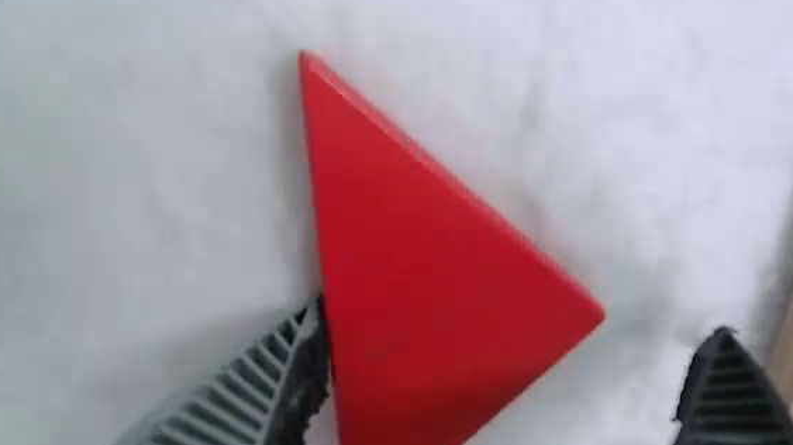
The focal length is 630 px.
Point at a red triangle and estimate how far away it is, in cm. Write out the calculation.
Position in the image: (451, 313)
Endpoints: (326, 294), (557, 270)
Apparent size = √((557 − 326)² + (294 − 270)²) = 232 px
Physical size ≈ 3.9 cm
Depth = focal length × physical size / apparent size = 630 × 3.9 / 232 = 10.6 cm
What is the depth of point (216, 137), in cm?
10.4
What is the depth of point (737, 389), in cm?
9.3
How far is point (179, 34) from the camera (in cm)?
9.8
